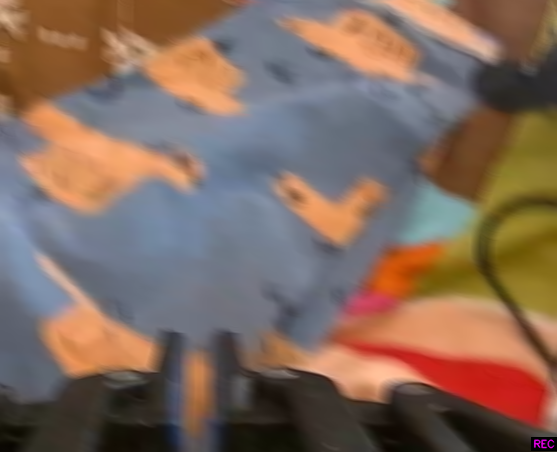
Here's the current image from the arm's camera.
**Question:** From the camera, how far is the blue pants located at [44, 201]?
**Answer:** about 24 centimetres

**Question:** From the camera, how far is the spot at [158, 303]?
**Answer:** about 22 centimetres

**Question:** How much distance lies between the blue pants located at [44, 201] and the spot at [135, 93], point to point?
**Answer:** about 9 centimetres

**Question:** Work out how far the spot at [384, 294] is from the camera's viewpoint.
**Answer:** about 27 centimetres

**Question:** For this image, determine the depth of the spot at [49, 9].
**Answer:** about 32 centimetres

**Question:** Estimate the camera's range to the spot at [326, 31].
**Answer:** about 35 centimetres

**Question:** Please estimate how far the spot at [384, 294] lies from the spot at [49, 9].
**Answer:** about 24 centimetres

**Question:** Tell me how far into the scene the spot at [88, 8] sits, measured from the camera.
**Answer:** about 33 centimetres

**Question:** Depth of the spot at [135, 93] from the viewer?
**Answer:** about 30 centimetres

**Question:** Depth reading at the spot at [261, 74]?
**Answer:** about 33 centimetres

